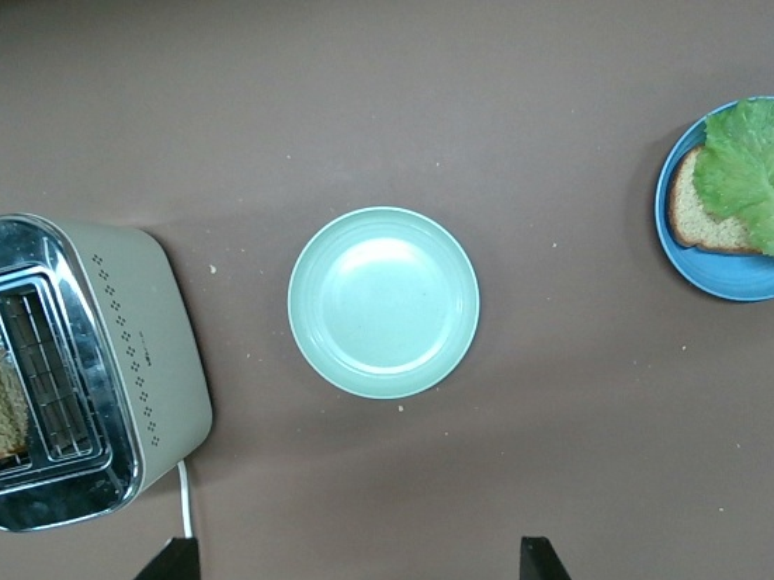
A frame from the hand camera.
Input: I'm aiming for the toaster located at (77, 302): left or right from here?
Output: Confirmed: left.
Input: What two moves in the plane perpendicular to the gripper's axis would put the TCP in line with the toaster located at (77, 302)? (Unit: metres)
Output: To line the gripper up with the toaster located at (77, 302) in its own frame, it should move 0.234 metres to the left and 0.071 metres up.
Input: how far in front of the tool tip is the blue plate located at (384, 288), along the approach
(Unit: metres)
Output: 0.424 metres.
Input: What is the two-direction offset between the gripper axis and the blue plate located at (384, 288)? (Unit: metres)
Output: Shift 0.004 metres to the left and 0.083 metres up.
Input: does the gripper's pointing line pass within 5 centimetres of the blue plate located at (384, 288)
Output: no
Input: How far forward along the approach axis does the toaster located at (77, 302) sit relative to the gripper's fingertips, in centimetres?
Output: 25.6 centimetres along the approach axis.
